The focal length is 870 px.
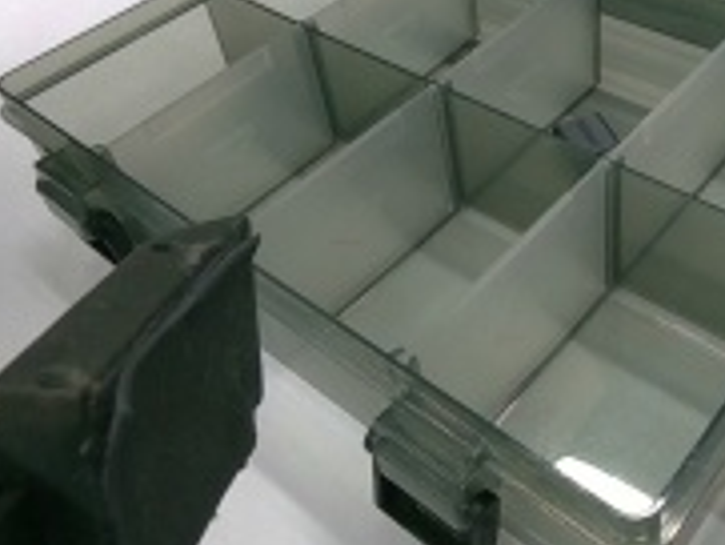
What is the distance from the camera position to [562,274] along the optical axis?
18.0 cm

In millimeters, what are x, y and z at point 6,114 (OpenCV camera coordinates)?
(-88, -41, 234)

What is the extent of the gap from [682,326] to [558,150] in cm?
5.0

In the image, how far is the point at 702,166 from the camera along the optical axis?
0.212 metres

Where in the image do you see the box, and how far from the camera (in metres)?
[458, 194], 0.226 metres

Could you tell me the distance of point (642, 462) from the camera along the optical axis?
0.568 feet

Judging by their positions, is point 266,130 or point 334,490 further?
point 266,130

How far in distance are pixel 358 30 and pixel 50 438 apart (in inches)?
7.72

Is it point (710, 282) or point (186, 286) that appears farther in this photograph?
point (710, 282)

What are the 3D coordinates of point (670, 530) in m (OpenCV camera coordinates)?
(0.046, 0.038, 0.126)

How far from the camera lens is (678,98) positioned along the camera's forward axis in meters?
0.186

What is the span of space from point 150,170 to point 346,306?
5.8 centimetres

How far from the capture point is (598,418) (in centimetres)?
18.2

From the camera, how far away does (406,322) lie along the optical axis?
0.689 ft

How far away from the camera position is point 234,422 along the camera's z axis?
91 mm

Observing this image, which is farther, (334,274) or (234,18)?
(234,18)

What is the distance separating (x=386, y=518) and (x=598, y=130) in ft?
0.392

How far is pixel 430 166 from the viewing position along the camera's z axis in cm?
21.3
